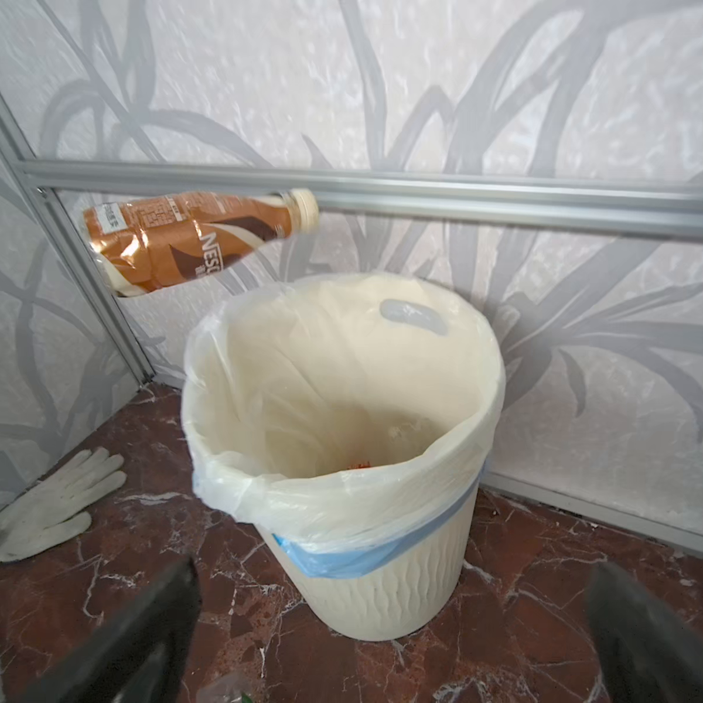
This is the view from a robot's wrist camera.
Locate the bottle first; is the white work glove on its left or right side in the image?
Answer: left
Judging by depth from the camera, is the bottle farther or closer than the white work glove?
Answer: closer
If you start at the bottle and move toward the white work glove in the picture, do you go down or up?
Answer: down
